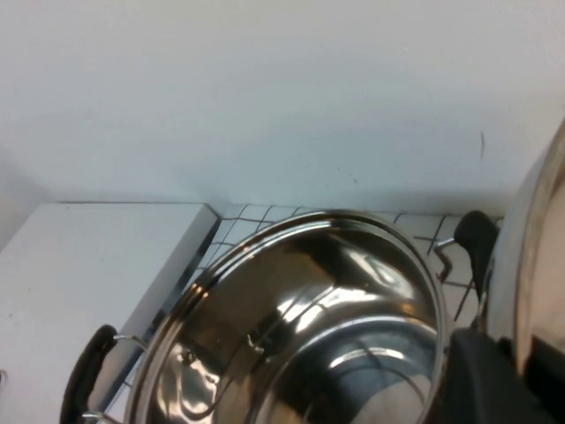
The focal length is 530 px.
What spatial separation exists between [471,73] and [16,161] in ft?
3.086

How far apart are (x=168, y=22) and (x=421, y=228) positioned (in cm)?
30.3

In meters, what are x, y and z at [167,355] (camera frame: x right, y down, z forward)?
(-0.088, 0.102, 0.415)

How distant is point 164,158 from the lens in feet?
2.389

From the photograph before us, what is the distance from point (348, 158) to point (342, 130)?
4.2 cm

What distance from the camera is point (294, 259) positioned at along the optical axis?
44.0 centimetres

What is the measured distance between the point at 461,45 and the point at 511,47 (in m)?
0.031

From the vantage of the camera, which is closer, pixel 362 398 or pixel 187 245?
pixel 362 398

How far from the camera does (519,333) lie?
0.101 meters

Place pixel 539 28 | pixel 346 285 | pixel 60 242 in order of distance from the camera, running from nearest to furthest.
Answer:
1. pixel 539 28
2. pixel 346 285
3. pixel 60 242

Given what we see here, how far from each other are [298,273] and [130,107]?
336mm

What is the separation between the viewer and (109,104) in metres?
0.673

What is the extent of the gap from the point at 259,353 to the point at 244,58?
25.7cm

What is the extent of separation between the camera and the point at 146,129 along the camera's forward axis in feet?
2.230

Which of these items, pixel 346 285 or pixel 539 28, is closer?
pixel 539 28

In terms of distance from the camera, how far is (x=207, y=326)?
1.436 ft

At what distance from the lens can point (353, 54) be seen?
0.406 meters

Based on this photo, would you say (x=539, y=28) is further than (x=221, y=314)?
No

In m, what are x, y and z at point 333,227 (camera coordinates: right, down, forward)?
(0.039, 0.003, 0.405)

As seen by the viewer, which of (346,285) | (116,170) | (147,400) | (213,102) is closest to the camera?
(147,400)

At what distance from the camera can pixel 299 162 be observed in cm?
57.3

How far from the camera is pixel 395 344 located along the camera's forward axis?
434mm

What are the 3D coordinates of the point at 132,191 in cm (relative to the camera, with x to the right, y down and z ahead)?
(-24.6, -5.4, 89.1)
